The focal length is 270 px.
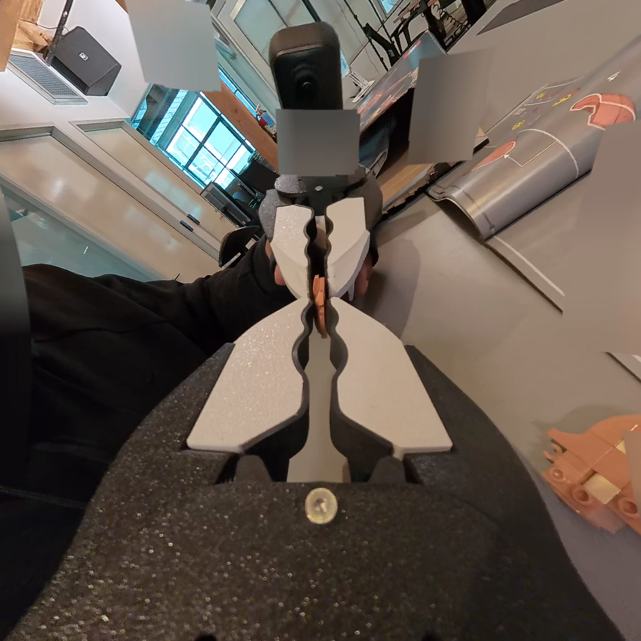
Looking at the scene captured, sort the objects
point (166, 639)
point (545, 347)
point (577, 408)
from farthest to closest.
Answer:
point (545, 347), point (577, 408), point (166, 639)

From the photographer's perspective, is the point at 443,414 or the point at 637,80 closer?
the point at 443,414

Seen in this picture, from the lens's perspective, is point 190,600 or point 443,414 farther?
point 443,414

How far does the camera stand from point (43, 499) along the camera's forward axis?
178 millimetres

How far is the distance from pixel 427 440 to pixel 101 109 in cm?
471.3

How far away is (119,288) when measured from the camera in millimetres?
330

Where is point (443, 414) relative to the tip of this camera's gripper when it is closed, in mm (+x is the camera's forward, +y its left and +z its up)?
(-72, -33, -35)

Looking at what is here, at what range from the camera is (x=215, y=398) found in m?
0.075

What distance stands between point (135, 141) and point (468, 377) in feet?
15.465

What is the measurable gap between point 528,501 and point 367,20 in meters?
6.277

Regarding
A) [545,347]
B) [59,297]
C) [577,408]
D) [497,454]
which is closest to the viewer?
[497,454]

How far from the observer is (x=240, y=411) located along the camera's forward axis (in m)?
0.071

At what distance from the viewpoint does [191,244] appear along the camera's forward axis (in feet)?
10.166

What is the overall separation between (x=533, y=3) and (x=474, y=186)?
1.538 ft

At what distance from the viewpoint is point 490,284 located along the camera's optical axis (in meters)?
0.177

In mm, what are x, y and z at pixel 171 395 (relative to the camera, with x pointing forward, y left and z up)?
(75, 42, -21)

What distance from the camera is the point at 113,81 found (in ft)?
10.831

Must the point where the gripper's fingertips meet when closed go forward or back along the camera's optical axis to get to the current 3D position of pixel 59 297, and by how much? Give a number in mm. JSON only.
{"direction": "forward", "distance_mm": 133}

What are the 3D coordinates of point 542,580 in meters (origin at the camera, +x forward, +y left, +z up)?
(0.041, -0.034, -0.040)

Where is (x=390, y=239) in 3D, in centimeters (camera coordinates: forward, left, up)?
(30.1, -7.8, 9.1)

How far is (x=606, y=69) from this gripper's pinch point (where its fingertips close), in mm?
217

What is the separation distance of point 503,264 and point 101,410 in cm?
33.5

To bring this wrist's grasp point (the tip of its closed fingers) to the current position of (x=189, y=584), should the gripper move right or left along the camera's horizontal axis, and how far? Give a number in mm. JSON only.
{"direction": "left", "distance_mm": 19}

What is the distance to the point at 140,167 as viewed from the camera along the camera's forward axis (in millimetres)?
3197

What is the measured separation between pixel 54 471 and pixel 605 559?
0.299 meters

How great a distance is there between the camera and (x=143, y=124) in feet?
12.604

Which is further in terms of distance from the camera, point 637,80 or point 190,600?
point 637,80
